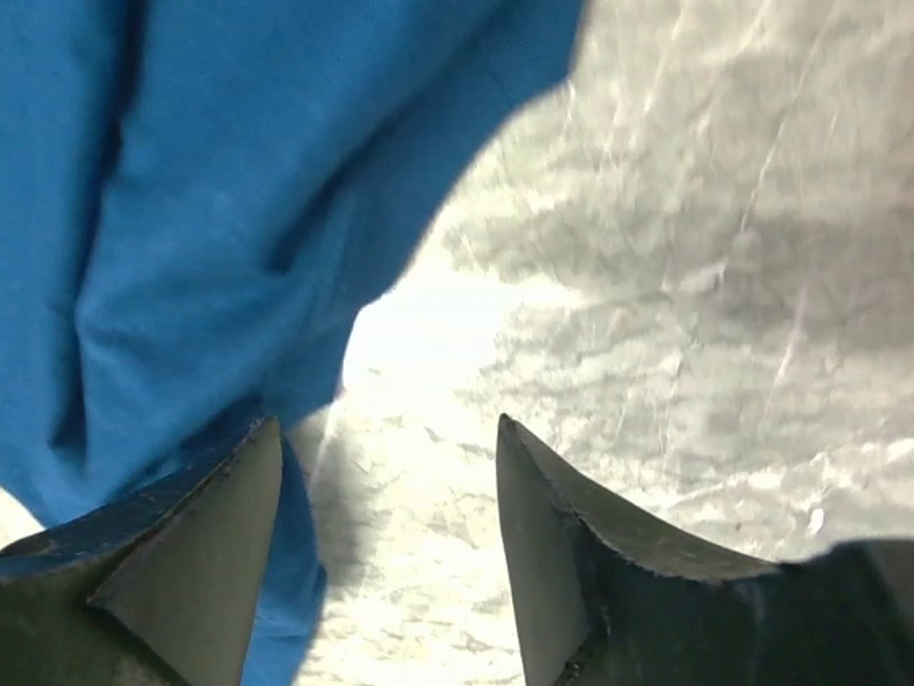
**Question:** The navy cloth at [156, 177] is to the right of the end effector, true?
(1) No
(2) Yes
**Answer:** (1) No

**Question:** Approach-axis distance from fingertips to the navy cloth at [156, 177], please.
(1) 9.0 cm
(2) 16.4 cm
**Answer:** (1) 9.0 cm

